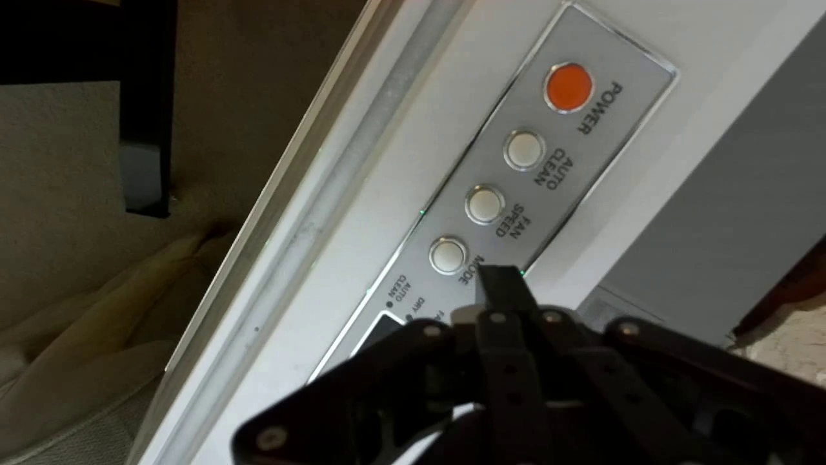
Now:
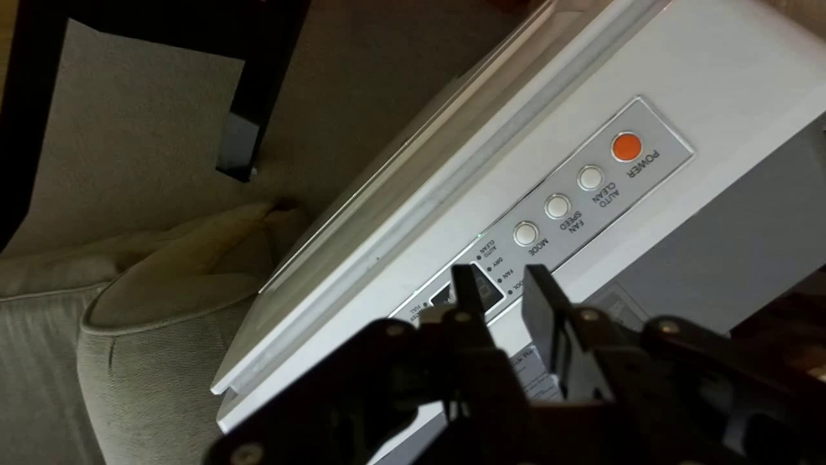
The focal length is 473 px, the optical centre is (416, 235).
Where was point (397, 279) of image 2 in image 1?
[283, 360]
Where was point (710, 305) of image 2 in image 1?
[730, 277]
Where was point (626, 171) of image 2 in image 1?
[577, 125]
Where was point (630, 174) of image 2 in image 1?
[583, 129]
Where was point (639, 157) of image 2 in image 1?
[592, 99]
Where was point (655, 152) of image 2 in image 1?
[616, 85]
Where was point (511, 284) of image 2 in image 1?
hidden
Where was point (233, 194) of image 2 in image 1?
[158, 232]
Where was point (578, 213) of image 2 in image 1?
[518, 207]
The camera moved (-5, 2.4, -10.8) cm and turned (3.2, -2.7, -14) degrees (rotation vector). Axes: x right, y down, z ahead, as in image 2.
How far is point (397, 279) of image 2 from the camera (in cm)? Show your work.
Same point in image 1: (283, 360)
Lens distortion: small
With the camera's turn undone = (283, 360) rotated by (-3.2, 2.7, 14) degrees = (275, 353)
Parallax in x = 275 - 397 = -122 px
Pixels from centre = 275 - 416 = -141 px
Depth = (focal length × move right - pixels from centre × move ahead) / parallax = (473 × (-5) - (-141) × (-10.8)) / (-122) = (-2365 - 1522.8) / (-122) = -3887.8 / (-122) = 31.9 cm
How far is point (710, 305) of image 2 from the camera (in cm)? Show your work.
Same point in image 1: (730, 277)
Lens distortion: small
With the camera's turn undone = (730, 277) rotated by (-3.2, 2.7, 14) degrees = (743, 386)
Parallax in y = 386 - 305 = 81 px
Pixels from centre = 386 - 235 = 151 px
Depth = (focal length × move down - pixels from centre × move ahead) / parallax = (473 × 2.4 - 151 × (-10.8)) / 81 = (1135.2 - (-1630.8)) / 81 = 2766 / 81 = 34.1 cm
